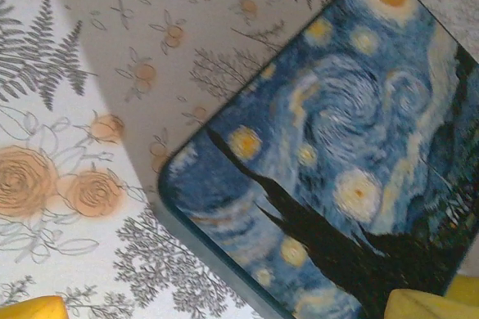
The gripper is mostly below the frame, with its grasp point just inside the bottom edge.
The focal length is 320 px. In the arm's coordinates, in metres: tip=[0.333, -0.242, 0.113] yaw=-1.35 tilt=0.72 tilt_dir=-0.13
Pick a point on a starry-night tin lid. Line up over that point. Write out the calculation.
Starry-night tin lid: pixel (328, 184)
Going straight down, the gripper lands at: (176, 286)
Offset right in the image: about 0.052 m
Offset up in the image: about 0.045 m
Image right, in the arm's axes = (cos(yaw), sin(yaw)) = (cos(-1.35), sin(-1.35)) = (0.219, -0.976)
Image up, in the arm's axes = (-sin(yaw), cos(yaw)) = (0.976, 0.219)
Move = offset right * image right + offset up * image up = 0.052 * (0.219, -0.976) + 0.045 * (0.976, 0.219) = (0.055, -0.041) m
Target = tip + move = (0.333, -0.242) + (0.055, -0.041) = (0.388, -0.283) m
Distance to move = sqrt(0.055^2 + (-0.041)^2) = 0.069 m
Lined up to begin with (within 0.02 m)? 0.069 >= 0.02, so no
